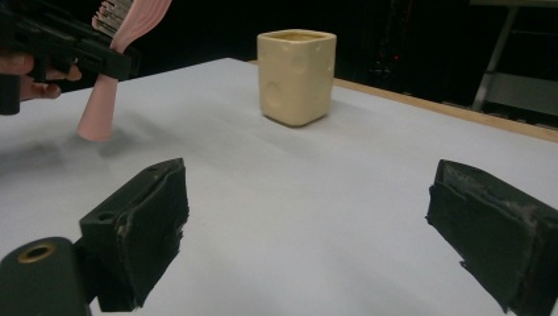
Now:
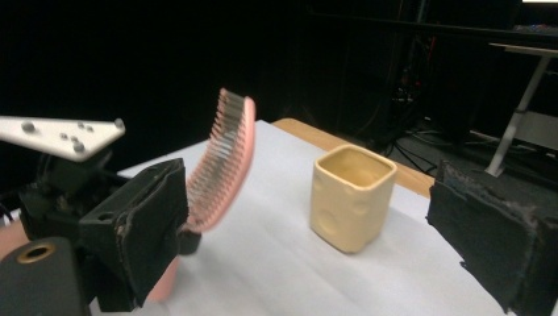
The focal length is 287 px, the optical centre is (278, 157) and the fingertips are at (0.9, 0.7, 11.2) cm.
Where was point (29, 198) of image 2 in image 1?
out of view
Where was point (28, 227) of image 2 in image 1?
out of view
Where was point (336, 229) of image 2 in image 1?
[281, 100]
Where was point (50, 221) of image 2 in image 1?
out of view
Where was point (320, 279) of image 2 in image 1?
[266, 143]
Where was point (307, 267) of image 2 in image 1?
[256, 138]
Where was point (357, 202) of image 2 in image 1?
[294, 58]
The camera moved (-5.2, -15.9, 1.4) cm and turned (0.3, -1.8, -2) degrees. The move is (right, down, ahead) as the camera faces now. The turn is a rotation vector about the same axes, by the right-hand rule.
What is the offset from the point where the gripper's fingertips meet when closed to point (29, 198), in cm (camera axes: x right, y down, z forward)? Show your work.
Same point in image 1: out of view, so can't triangulate
Depth ≈ 20.9 cm
Right of the camera ≈ -18.3 cm
Down from the camera ≈ 3.0 cm
Offset = (right, down, depth) - fingertips = (-18.3, 3.0, 20.9) - (0.9, 0.7, 11.2) = (-19.2, 2.3, 9.7) cm
Is that point where the fingertips would close? no
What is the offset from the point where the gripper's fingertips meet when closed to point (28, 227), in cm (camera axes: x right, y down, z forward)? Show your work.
Same point in image 1: out of view, so can't triangulate
Depth ≈ 20.4 cm
Right of the camera ≈ -18.0 cm
Down from the camera ≈ 5.0 cm
Offset = (right, down, depth) - fingertips = (-18.0, 5.0, 20.4) - (0.9, 0.7, 11.2) = (-18.9, 4.3, 9.2) cm
Is that point where the fingertips would close? no
